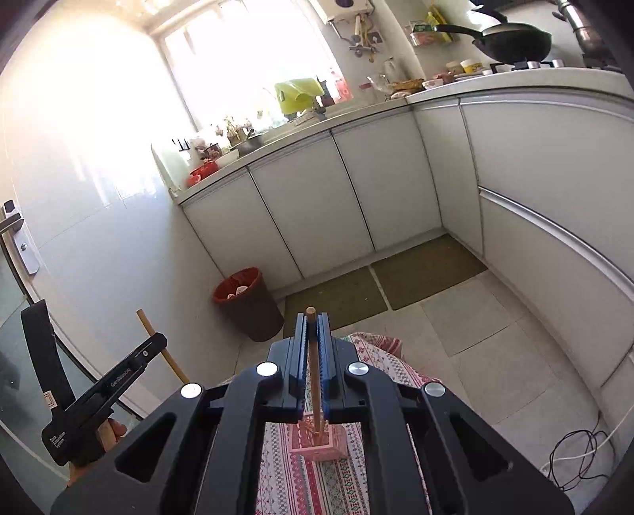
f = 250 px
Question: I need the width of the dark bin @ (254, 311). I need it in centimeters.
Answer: approx. 23 centimeters

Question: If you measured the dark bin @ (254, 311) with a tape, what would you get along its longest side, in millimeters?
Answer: approx. 367 millimeters

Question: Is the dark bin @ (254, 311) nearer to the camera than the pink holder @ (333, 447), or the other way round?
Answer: the pink holder

